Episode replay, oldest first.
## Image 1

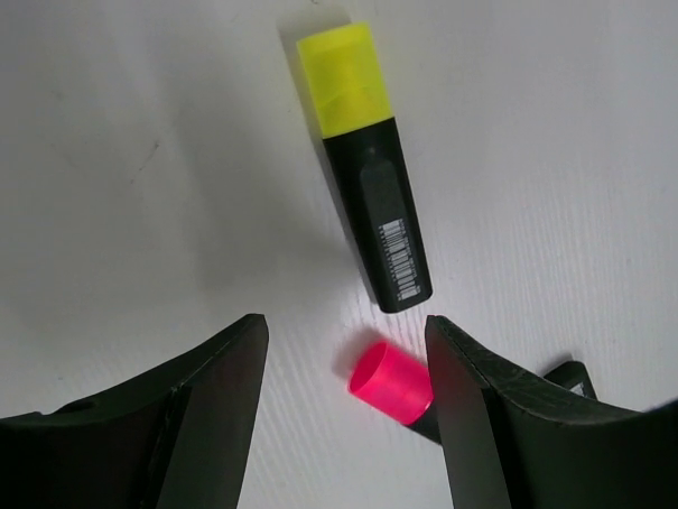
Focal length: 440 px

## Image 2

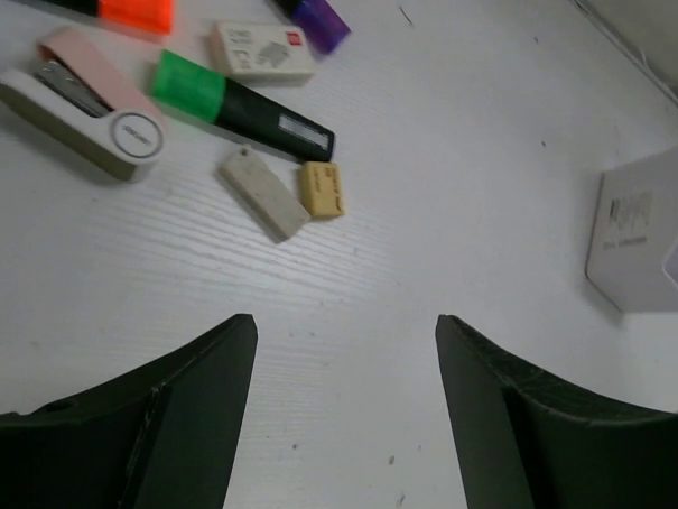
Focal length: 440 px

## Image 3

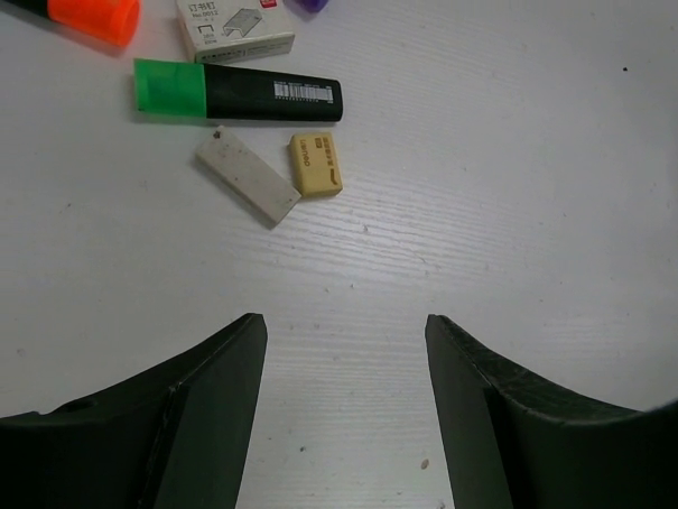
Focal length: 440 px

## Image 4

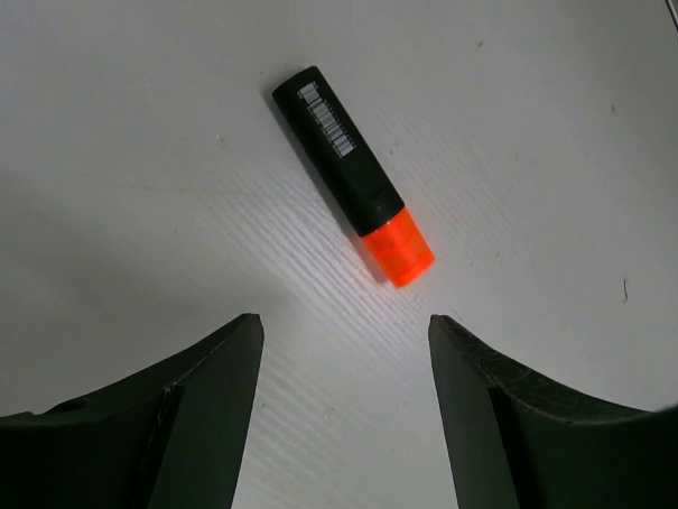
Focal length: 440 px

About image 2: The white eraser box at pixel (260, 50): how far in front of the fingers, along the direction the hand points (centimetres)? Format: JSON {"value_cm": 17.0}
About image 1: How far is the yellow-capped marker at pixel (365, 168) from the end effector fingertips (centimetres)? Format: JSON {"value_cm": 5.5}
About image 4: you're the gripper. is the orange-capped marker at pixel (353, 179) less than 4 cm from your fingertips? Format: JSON {"value": false}
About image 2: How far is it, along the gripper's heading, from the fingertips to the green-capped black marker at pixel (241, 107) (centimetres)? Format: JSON {"value_cm": 13.6}
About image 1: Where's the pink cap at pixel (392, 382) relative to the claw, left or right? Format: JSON {"value": "right"}
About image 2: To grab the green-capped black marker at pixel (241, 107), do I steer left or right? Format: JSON {"value": "left"}
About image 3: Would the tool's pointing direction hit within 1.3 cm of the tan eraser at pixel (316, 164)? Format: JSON {"value": false}
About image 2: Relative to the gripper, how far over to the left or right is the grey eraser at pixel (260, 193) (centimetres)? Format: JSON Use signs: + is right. {"right_cm": -4.9}
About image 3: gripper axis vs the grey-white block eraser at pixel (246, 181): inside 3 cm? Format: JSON {"value": false}
